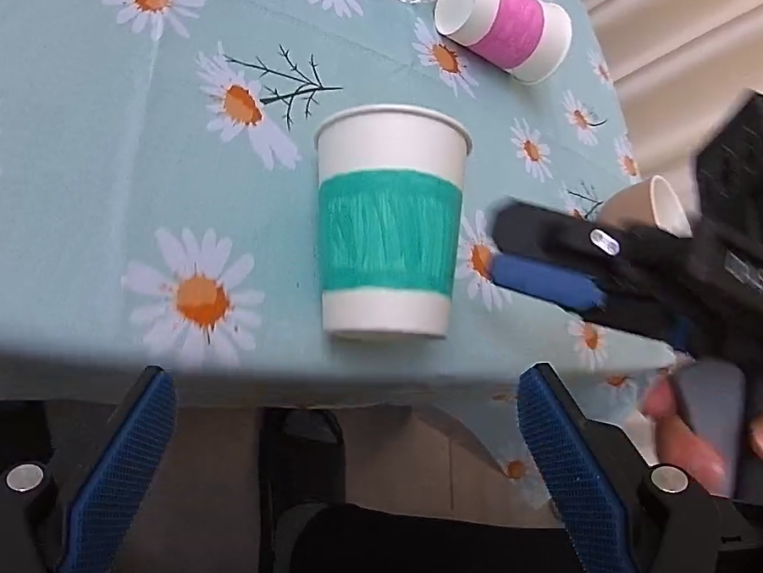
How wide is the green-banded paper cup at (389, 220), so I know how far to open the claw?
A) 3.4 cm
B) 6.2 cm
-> B
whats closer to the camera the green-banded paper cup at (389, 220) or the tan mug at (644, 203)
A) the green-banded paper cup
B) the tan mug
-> A
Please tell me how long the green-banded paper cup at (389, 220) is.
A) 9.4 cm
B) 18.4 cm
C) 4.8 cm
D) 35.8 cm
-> A
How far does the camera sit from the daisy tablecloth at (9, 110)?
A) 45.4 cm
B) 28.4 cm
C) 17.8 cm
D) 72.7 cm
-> C
